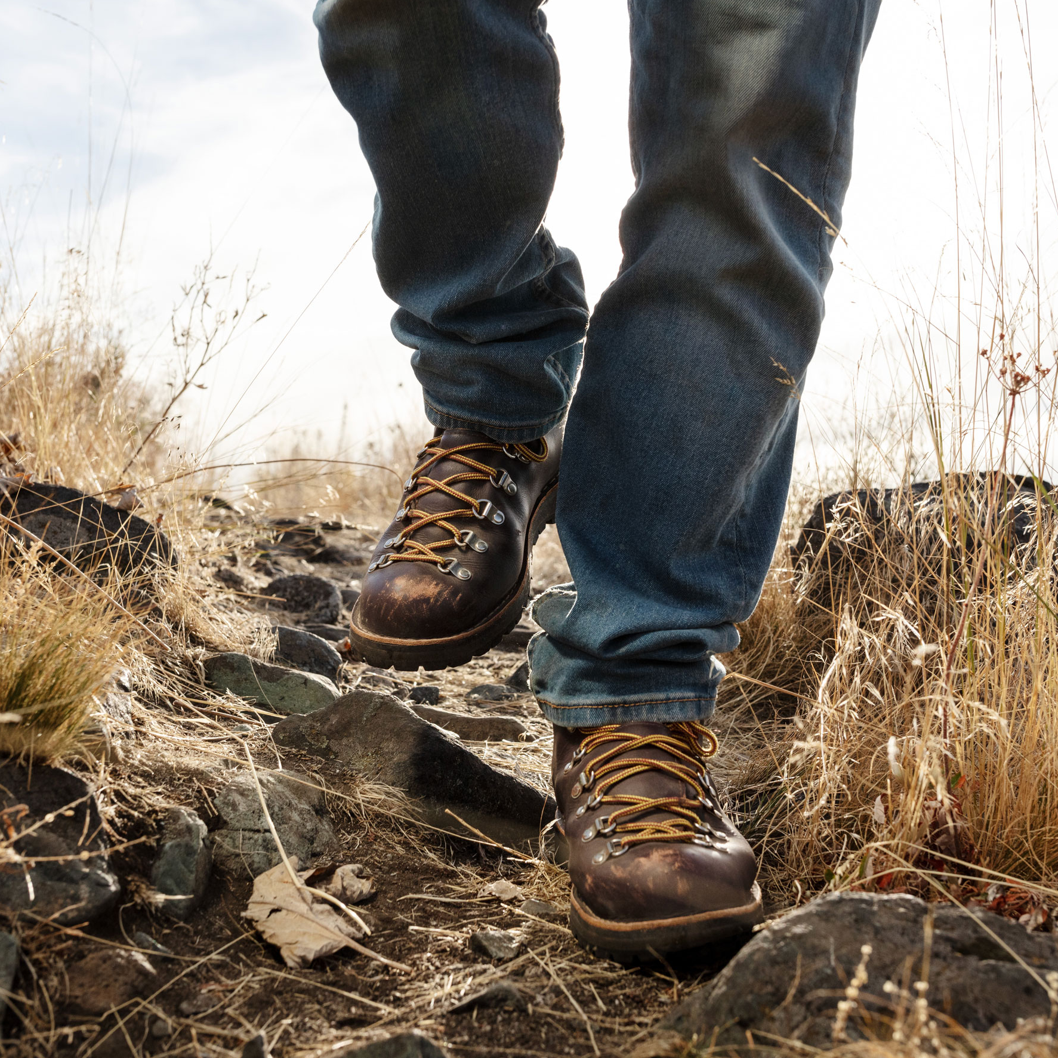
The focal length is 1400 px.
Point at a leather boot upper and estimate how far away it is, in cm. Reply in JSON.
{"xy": [456, 535], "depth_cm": 99.2}
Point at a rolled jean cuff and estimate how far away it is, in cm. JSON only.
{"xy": [627, 712], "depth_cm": 92.6}
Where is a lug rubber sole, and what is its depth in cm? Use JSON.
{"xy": [457, 640], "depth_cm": 97.2}
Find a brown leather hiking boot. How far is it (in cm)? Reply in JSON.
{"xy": [648, 841], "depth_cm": 87.4}
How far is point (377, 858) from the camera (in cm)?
97.9
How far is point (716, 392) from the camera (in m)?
0.93
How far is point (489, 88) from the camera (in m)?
0.88
